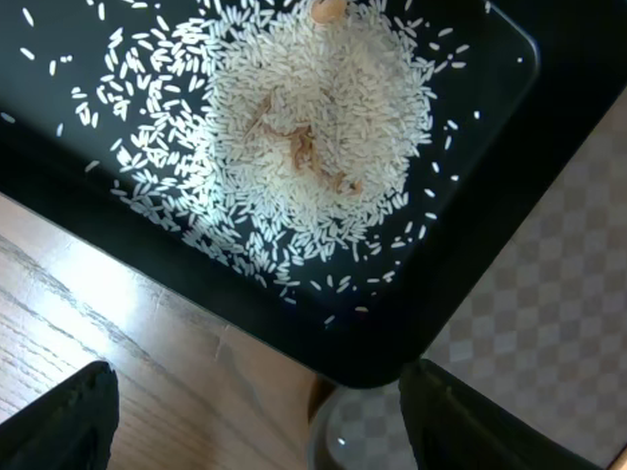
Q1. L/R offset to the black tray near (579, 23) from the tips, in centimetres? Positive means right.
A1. 13.3

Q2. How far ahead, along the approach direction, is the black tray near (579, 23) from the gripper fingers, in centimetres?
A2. 12.6

